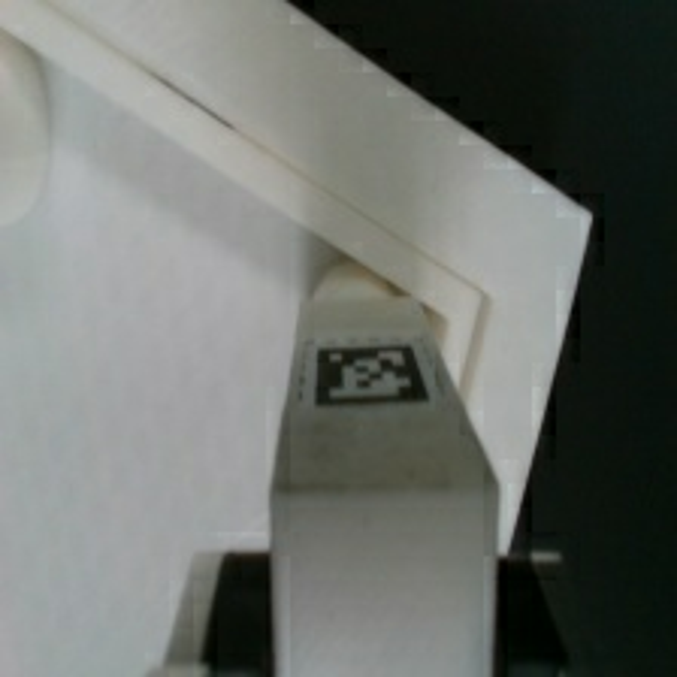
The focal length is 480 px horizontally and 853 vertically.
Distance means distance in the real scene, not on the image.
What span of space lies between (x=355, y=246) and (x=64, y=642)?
127 millimetres

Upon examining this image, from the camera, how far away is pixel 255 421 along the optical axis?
0.16 m

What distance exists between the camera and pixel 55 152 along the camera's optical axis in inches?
5.66

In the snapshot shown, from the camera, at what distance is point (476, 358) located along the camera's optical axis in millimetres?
129

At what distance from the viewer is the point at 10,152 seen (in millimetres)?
133

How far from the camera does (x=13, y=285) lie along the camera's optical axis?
14.8 centimetres

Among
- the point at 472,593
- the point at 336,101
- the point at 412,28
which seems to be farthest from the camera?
the point at 412,28

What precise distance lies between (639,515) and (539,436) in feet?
0.13

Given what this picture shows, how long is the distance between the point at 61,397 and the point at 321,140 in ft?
0.32

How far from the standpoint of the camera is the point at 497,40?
0.472ft

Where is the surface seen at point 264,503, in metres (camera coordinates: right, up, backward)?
(-0.026, -0.032, -0.159)

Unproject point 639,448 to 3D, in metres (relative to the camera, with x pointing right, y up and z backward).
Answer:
(0.100, -0.022, -0.161)

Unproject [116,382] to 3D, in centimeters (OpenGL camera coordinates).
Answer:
(-7.3, -0.9, -15.3)

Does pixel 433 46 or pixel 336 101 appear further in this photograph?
pixel 433 46

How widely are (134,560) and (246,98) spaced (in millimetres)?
98

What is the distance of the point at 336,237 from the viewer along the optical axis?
0.12 metres

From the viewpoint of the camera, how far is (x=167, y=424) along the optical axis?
0.15 m

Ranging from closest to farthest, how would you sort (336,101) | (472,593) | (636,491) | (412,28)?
(472,593) → (336,101) → (412,28) → (636,491)

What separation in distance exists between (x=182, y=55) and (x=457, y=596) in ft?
0.31

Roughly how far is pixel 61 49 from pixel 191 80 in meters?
0.03

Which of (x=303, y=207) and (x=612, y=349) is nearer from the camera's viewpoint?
(x=303, y=207)

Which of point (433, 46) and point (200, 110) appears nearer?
point (200, 110)

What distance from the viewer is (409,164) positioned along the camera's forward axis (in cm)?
12.1
